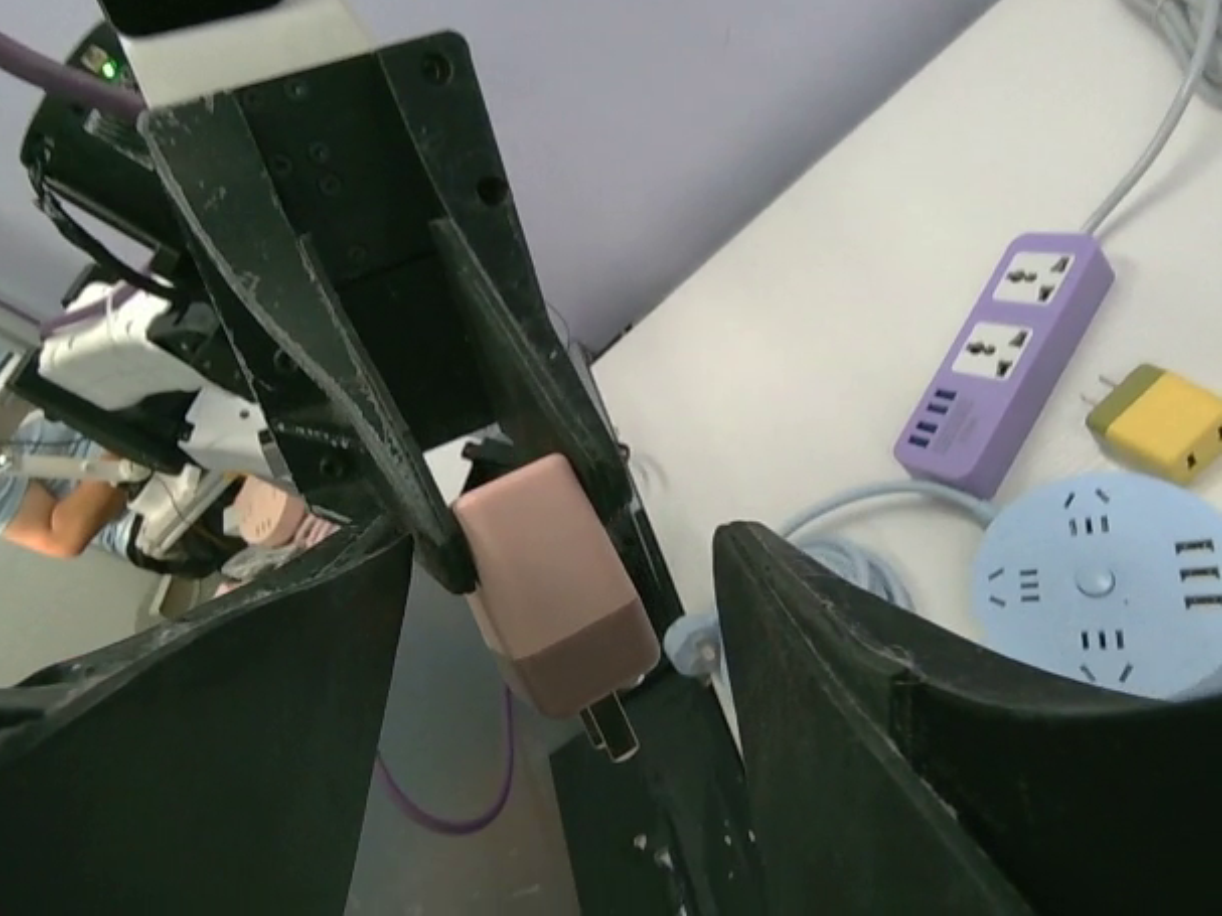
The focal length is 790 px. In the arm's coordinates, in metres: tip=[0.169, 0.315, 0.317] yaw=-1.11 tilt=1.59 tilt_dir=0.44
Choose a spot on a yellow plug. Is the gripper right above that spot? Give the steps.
Yellow plug: pixel (1156, 421)
Spot straight below the gripper: (559, 525)
Offset right in the picture ≈ 0.104 m
Offset up in the picture ≈ 0.156 m
Picture right, in the arm's axes = (cos(yaw), sin(yaw)) = (cos(-1.11), sin(-1.11)) = (0.445, -0.896)
Picture up, in the arm's axes = (-sin(yaw), cos(yaw)) = (0.896, 0.445)
Move = offset right · picture right + offset up · picture up = 0.104 · (0.445, -0.896) + 0.156 · (0.896, 0.445) = (0.186, -0.024) m
New position = tip + move = (0.169, 0.315) + (0.186, -0.024) = (0.355, 0.291) m
Distance to move = √(0.186² + (-0.024)²) = 0.188 m
Lined up (within 0.02 m)? 0.188 ≥ 0.02, so no
